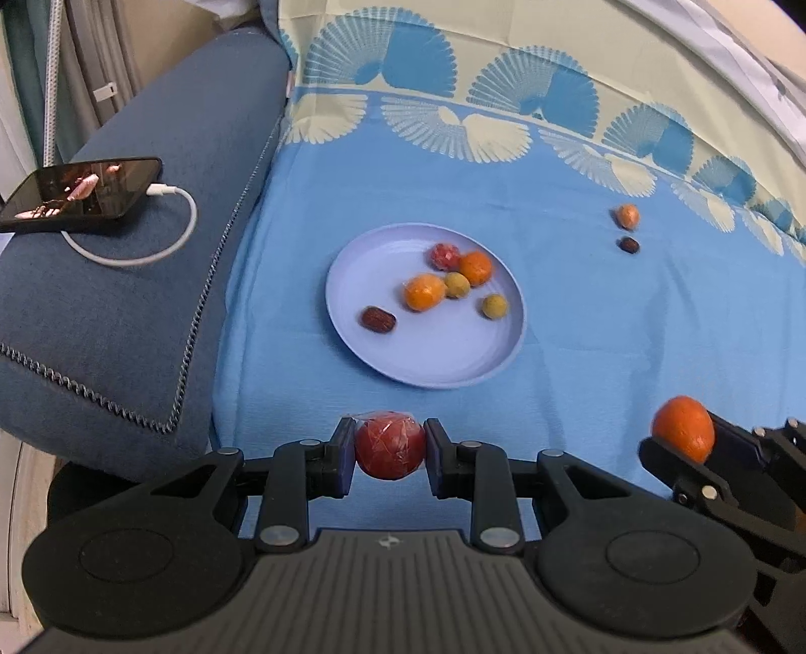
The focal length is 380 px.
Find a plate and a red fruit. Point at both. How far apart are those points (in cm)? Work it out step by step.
Plate: at (444, 368), depth ~ 34.4 cm
Red fruit: at (389, 445), depth ~ 12.8 cm
Difference across the image ~ 4.9 cm
Depth difference = 34.4 - 12.8 = 21.6 cm
Distance = sqrt(difference across the image**2 + depth difference**2) = sqrt(4.9**2 + 21.6**2) = 22.1 cm
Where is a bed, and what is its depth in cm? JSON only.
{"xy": [580, 322], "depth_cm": 39.3}
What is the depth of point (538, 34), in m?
0.462
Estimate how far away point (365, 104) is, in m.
0.560
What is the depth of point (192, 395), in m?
0.262
